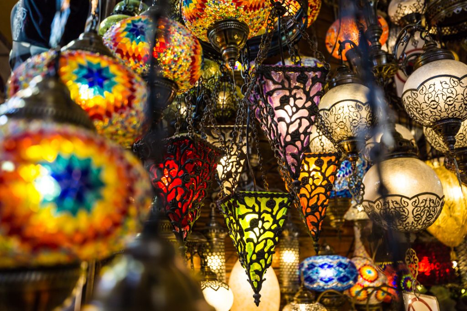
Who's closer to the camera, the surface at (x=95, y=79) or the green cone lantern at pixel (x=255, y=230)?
The surface at (x=95, y=79)
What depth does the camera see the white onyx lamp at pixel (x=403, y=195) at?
About 118.9cm
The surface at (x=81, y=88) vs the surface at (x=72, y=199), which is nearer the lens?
The surface at (x=72, y=199)
